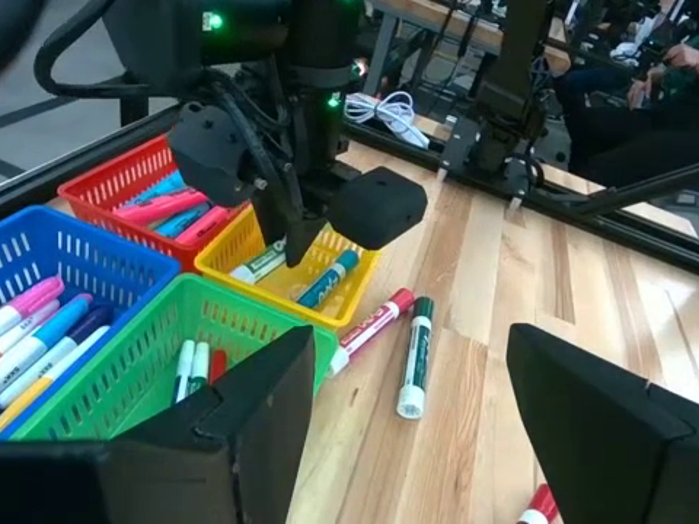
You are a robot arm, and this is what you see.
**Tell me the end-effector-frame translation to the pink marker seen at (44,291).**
left 9.1 inches, down 2.7 inches, forward 7.6 inches

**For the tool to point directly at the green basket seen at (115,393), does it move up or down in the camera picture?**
down

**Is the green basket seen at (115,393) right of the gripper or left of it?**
left

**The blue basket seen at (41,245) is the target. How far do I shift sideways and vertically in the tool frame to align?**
left 9.5 inches, down 1.6 inches

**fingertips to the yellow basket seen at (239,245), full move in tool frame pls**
left 4.6 inches, down 2.3 inches, forward 10.4 inches

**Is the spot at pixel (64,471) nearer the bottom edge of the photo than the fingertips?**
yes

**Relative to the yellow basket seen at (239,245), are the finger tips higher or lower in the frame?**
lower

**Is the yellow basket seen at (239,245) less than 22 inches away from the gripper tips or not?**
yes

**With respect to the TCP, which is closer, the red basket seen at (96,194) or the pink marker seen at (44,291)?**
the pink marker

